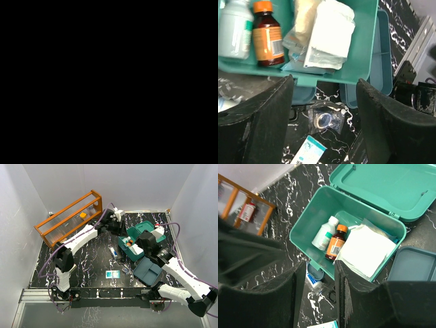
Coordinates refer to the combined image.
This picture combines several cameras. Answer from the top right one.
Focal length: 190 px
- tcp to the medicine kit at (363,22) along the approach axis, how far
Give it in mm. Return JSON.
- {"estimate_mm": 164}
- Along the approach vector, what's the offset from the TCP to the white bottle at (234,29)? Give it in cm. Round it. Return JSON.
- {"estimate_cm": 11}
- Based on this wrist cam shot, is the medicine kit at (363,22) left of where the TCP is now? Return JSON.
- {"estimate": false}
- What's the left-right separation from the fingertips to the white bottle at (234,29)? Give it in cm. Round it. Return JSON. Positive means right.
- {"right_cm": -12}
